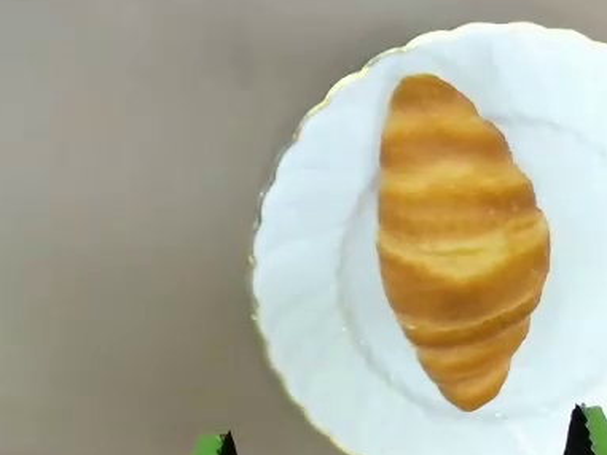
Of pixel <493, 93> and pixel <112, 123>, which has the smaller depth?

pixel <493, 93>

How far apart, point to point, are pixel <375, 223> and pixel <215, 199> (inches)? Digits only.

2.9

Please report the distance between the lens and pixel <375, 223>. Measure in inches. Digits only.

9.7

